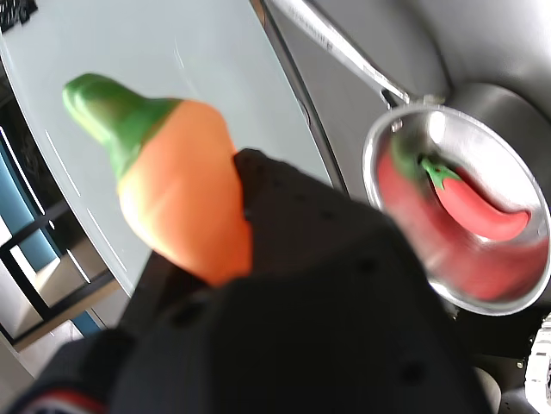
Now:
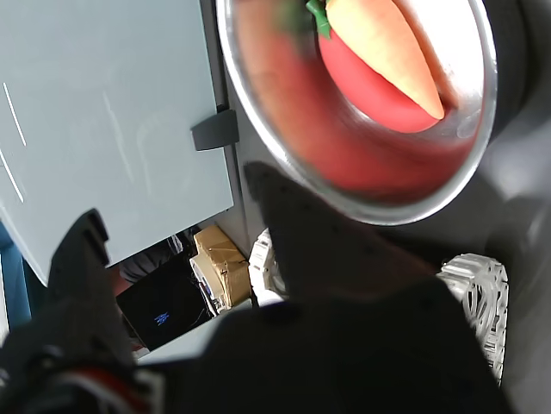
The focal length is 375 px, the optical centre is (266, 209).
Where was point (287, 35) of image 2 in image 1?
[414, 191]
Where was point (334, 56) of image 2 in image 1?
[451, 200]
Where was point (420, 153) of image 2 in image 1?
[518, 252]
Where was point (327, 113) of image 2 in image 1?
[453, 240]
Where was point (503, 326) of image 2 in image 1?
out of view
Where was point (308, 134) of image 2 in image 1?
[446, 262]
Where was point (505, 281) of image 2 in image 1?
out of view
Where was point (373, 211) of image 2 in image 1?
[499, 306]
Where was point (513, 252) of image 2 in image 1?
out of view
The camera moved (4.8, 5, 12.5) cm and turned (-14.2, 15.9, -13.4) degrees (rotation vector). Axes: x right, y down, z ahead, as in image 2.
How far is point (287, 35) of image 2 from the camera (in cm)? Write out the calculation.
In image 1: (414, 191)
Lens distortion: too large to triangulate
Depth ≈ 28.1 cm
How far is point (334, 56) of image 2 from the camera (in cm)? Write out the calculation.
In image 1: (451, 200)
Lens distortion: too large to triangulate
Depth ≈ 26.6 cm
